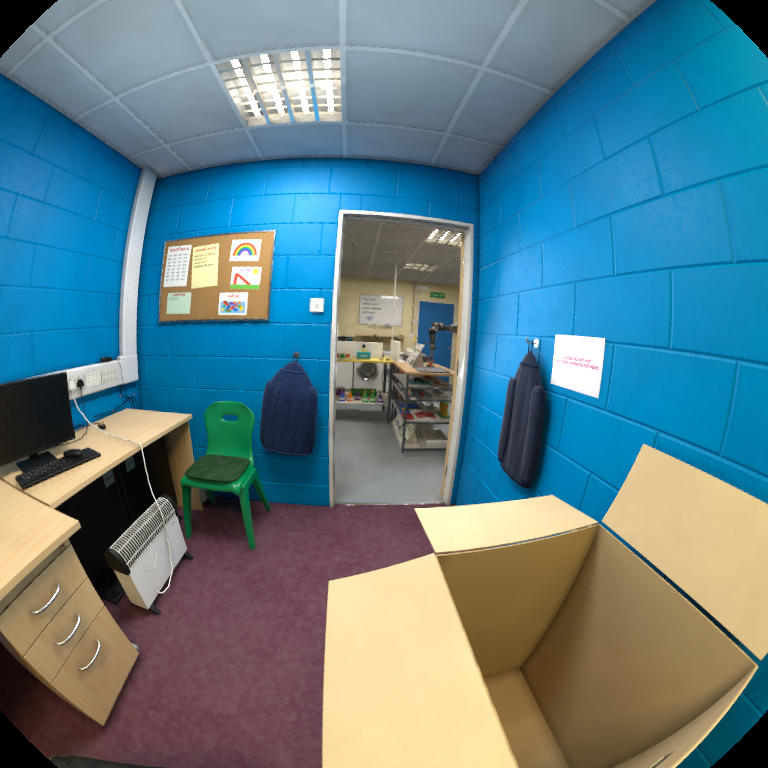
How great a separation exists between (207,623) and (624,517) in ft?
5.396

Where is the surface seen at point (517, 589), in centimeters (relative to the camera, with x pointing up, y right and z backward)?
(-56.3, 36.5, -64.2)

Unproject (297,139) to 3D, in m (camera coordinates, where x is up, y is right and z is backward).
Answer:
(1.531, -0.542, -1.415)

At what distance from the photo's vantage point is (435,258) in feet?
14.661

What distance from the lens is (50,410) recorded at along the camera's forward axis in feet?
2.481

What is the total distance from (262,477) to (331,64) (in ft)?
8.362

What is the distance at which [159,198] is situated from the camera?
1555 mm

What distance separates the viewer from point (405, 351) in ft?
13.993

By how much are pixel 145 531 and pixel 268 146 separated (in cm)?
230.6

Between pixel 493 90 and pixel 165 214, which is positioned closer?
pixel 493 90

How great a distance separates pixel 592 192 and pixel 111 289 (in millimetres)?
2641

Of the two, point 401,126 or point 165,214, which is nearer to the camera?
point 401,126

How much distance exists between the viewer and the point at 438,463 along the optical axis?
297.1cm

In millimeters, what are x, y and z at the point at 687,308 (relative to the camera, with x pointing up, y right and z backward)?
(193, 776, -480)

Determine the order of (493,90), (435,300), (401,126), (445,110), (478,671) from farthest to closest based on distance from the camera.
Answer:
1. (435,300)
2. (401,126)
3. (445,110)
4. (493,90)
5. (478,671)

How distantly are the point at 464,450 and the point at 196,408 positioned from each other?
1955 mm

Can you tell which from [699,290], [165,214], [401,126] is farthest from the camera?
[165,214]

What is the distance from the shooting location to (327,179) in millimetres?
1693

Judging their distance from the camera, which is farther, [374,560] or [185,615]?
[374,560]

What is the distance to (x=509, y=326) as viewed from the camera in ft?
4.962

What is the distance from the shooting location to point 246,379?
1.877 metres

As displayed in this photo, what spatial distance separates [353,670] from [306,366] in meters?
1.729

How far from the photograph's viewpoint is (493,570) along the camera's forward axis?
614 millimetres
